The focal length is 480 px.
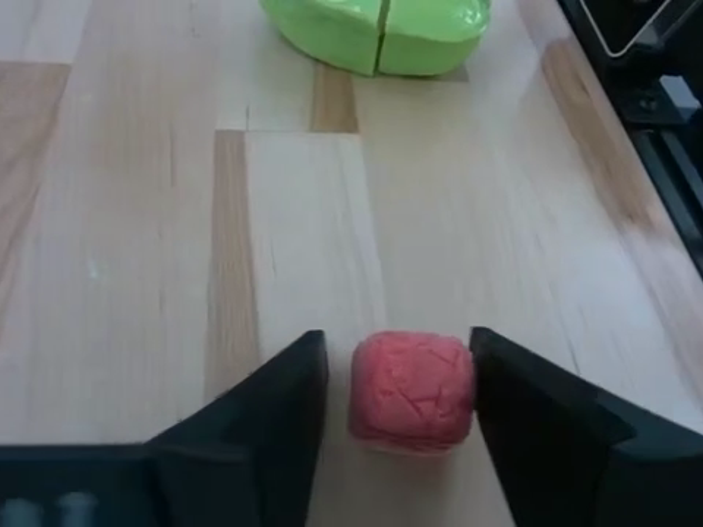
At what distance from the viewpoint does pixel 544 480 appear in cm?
7.2

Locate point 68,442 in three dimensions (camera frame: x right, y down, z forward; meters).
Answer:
(-0.060, 0.038, 0.099)

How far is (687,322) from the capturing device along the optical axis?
0.460 feet

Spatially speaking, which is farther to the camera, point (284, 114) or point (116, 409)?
point (284, 114)

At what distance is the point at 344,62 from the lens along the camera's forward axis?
0.530ft

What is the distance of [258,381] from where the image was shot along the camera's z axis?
0.08m

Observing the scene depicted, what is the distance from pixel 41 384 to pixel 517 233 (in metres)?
0.13

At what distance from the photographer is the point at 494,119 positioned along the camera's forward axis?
16.9 cm

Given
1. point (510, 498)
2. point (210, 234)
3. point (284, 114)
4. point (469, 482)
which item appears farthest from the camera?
point (284, 114)

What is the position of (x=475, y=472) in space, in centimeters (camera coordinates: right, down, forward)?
(2.9, 4.9, 11.0)

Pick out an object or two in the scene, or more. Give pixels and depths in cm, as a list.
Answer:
- red strawberry [412,388]: 9.0 cm

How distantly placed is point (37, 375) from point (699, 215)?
20.3cm

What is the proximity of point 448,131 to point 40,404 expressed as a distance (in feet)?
0.46

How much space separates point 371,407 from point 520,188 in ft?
0.32

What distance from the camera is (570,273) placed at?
5.61 inches

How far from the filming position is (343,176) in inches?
5.75

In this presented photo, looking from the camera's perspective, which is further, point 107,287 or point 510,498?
point 107,287

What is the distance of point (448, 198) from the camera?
0.488 feet
